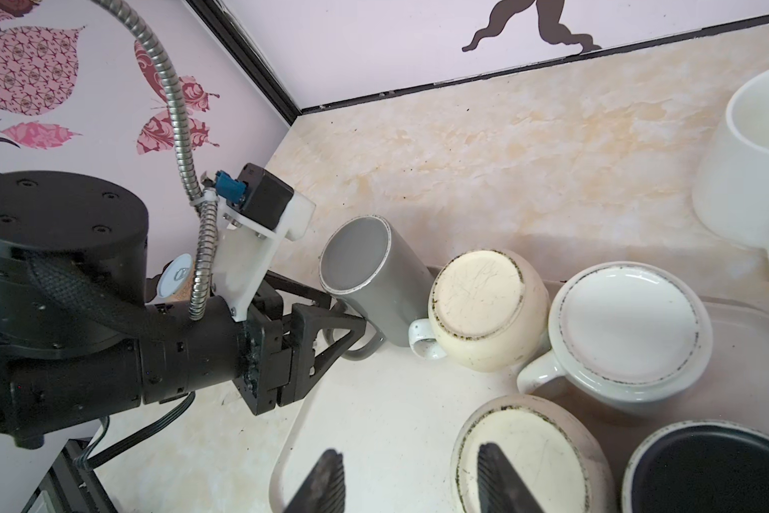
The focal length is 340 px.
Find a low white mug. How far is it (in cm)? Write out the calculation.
Location: (628, 329)
Edge pixels: (607, 402), (638, 262)
Apparent size = √((638 - 607)² + (402 - 262)²) = 143 px
Real size ≈ 8.2 cm
Depth = focal length × real size / apparent size = 340 × 8.2 / 143 = 19.5 cm
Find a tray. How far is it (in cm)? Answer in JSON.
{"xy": [383, 418], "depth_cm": 32.7}
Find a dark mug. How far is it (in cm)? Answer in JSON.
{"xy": [749, 506], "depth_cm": 13.4}
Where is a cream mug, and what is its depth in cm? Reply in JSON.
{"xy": [478, 292], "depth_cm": 23.8}
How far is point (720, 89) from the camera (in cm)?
33.0
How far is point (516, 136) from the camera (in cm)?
42.6
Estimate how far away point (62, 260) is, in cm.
13.5
